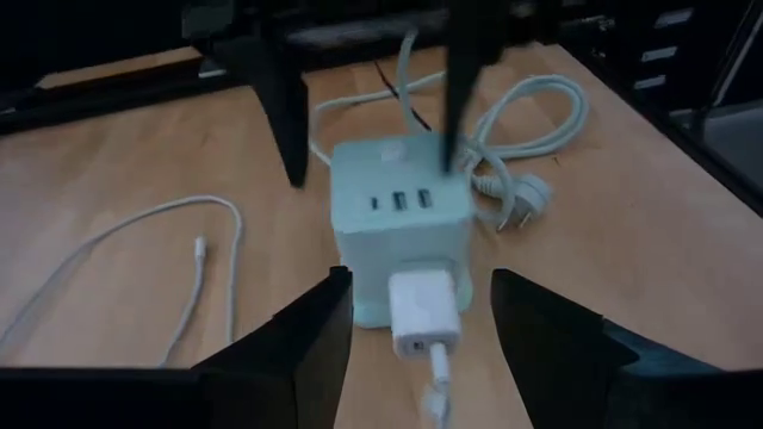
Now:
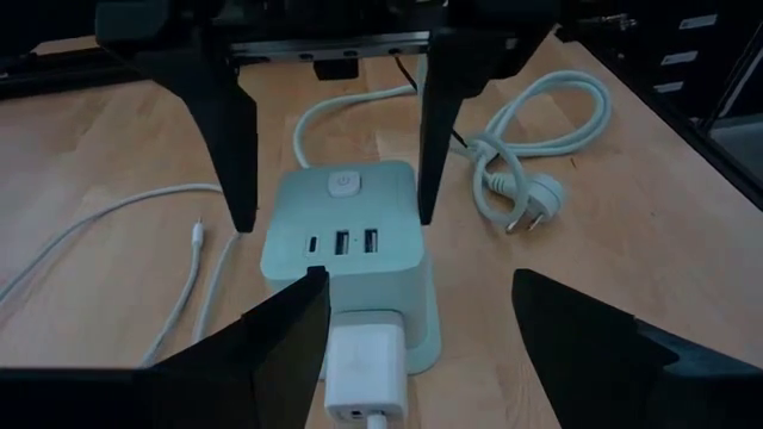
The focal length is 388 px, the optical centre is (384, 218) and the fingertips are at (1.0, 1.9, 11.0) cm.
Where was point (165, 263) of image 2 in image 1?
[170, 278]
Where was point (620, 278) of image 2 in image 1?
[604, 269]
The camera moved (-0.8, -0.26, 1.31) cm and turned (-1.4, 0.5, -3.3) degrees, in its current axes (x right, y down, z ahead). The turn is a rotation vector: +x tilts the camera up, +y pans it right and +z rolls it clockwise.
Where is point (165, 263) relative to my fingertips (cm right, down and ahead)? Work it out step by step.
Match in image 1: (170, 278)
Lens distortion: small
Without the rotation = (170, 278) rotated by (1.4, -0.5, 3.3) degrees = (163, 256)
Disparity in y = 256 - 263 = -7 px, too small to triangulate
Depth ≈ 27.7 cm
Right of the camera ≈ -15.8 cm
Down from the camera ≈ 3.3 cm
From the fingertips = (right, down, depth) - fingertips = (-15.8, 3.3, 27.7) - (1.0, 1.9, 11.0) = (-16.8, 1.4, 16.7) cm
Would the fingertips close on that exact spot? no
